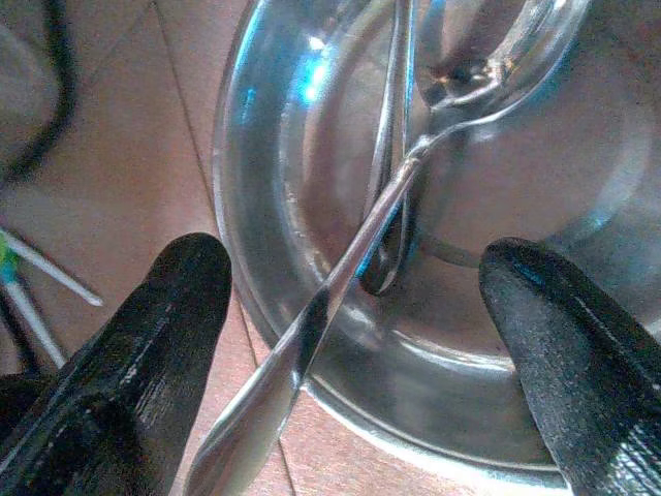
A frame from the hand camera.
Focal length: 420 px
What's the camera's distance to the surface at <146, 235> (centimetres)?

21.9 centimetres.

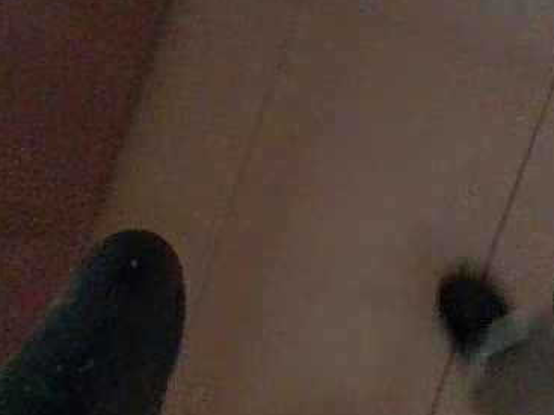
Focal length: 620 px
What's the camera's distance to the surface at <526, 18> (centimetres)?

63.3 centimetres.

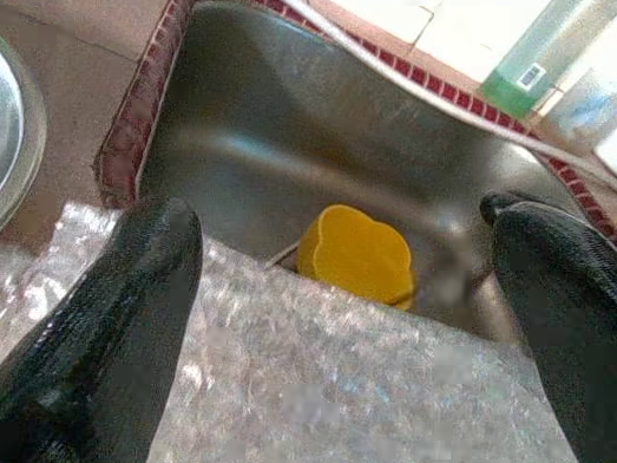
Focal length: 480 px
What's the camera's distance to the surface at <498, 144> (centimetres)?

50.6 centimetres.

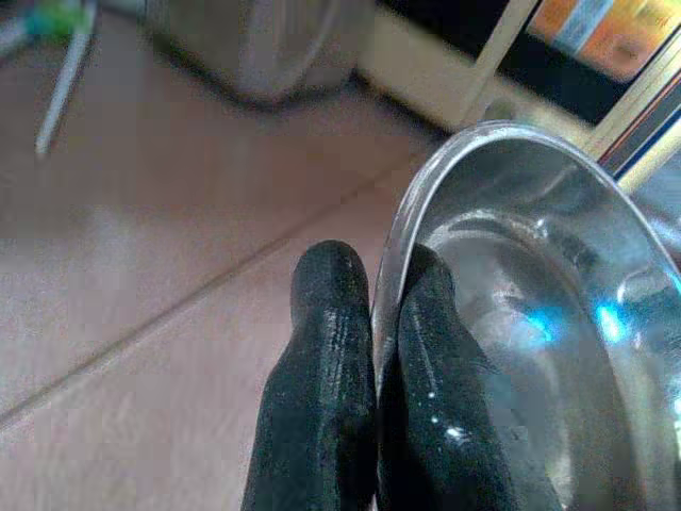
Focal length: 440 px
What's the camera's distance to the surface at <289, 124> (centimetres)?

26.6 centimetres.

